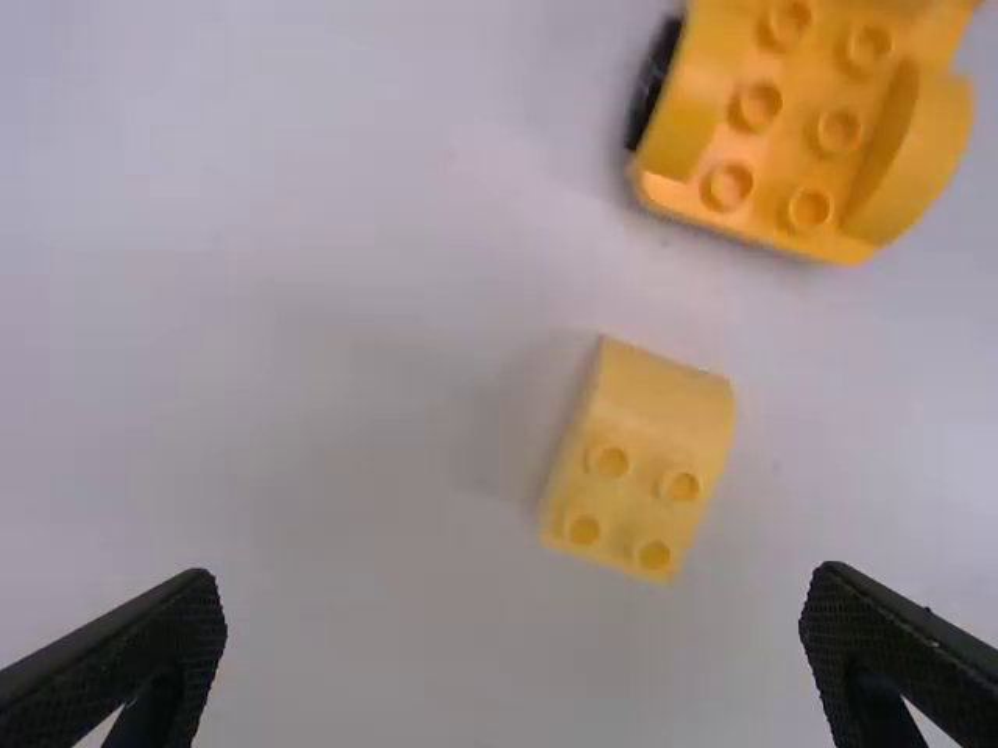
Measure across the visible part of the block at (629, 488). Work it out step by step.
Actual span ~ 5.0 cm
Opposite edges: (604, 562), (673, 362)
Span in the image = sqrt((673 - 604)**2 + (562 - 362)**2) = 212 px
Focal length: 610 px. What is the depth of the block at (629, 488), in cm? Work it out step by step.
Distance from the camera = focal length * actual span / span in the image = 610 * 5.0 / 212 = 14.4 cm
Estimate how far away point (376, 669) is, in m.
0.170
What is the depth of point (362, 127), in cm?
14.9
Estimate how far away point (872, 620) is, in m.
0.077
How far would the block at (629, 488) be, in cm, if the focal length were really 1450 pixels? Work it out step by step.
Distance from the camera = focal length * actual span / span in the image = 1450 * 5.0 / 212 = 34.2 cm
